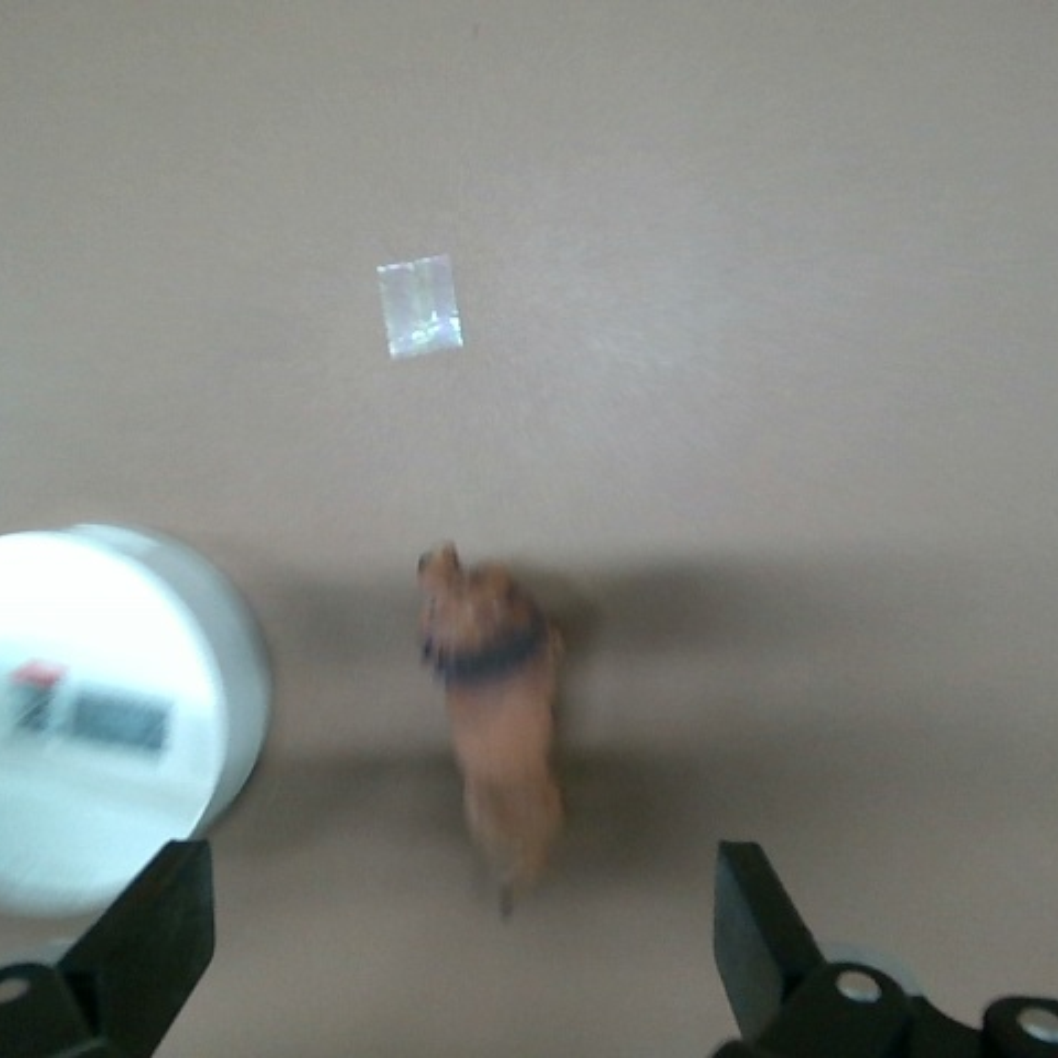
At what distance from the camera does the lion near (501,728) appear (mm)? 236 millimeters.
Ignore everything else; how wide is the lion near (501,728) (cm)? 3.2 centimeters.
